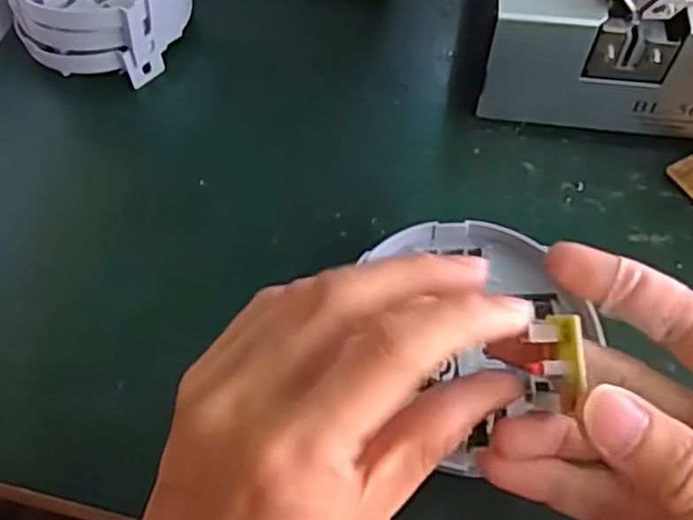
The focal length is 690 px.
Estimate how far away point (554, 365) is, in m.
0.196
